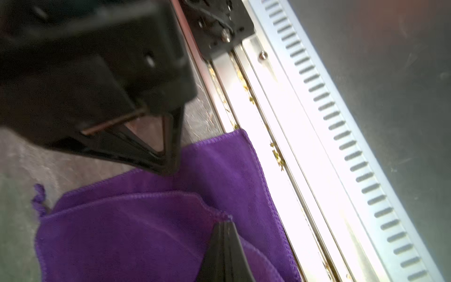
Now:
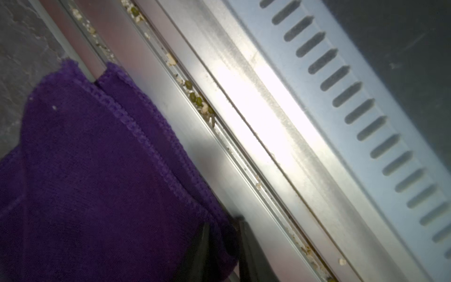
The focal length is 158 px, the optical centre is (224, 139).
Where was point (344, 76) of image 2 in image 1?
[369, 176]
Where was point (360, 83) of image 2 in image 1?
[379, 184]
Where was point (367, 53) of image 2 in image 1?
[384, 168]
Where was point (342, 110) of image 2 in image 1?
[365, 195]
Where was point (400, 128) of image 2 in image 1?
[400, 216]
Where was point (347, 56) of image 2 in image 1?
[372, 166]
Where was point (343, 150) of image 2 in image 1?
[363, 218]
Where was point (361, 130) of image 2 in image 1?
[376, 210]
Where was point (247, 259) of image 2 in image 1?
on the gripper
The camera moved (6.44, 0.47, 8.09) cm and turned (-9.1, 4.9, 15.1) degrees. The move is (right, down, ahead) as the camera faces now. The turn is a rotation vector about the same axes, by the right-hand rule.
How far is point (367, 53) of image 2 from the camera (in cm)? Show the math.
Match in image 1: (384, 168)
Lens distortion: small, but non-square pixels can throw off triangulation
Estimated depth ≈ 8.6 cm
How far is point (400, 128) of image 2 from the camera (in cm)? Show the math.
Match in image 1: (400, 216)
Lens distortion: small, but non-square pixels can throw off triangulation
Estimated depth ≈ 8.7 cm
